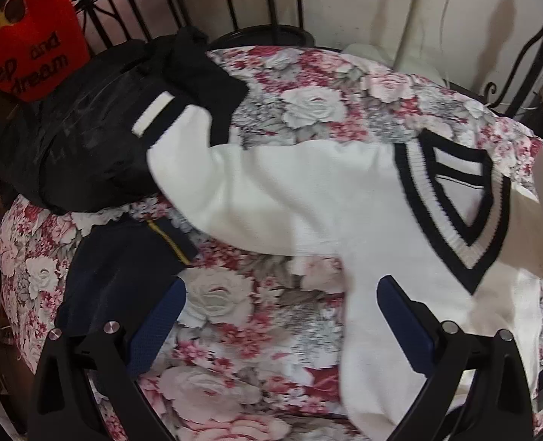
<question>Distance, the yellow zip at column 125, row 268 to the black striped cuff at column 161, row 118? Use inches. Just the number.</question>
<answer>6.8</answer>
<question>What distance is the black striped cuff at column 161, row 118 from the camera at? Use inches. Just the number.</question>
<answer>8.6</answer>
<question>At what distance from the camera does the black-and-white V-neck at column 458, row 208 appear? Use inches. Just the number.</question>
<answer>9.5</answer>
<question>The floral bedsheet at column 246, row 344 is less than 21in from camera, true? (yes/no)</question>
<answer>Yes</answer>
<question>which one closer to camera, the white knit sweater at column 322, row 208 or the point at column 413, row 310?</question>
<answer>point at column 413, row 310</answer>
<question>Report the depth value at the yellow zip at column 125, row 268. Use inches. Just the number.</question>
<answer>8.9</answer>
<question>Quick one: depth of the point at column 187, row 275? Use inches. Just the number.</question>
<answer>10.4</answer>
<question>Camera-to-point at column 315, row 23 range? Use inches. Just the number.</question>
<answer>22.1</answer>
